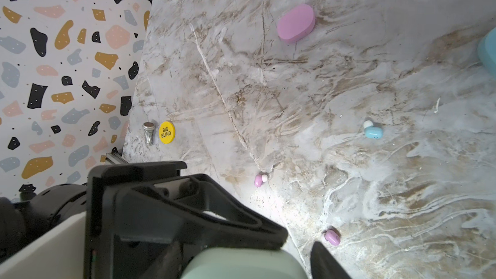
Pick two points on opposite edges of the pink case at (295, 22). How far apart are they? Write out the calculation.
Actual size: about 4.6 cm
Edges: (288, 12), (305, 36)
Size in pixels = sqrt((305 - 288)^2 + (36 - 12)^2) = 29 px
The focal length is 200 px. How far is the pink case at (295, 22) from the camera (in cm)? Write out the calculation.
Depth = focal length * actual size / size in pixels = 200 * 4.6 / 29 = 31.7 cm
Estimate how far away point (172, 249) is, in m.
0.088
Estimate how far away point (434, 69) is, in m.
0.259
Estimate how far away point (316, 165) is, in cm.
32.7
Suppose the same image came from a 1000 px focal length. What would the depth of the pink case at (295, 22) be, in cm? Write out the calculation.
Depth = focal length * actual size / size in pixels = 1000 * 4.6 / 29 = 158.6 cm
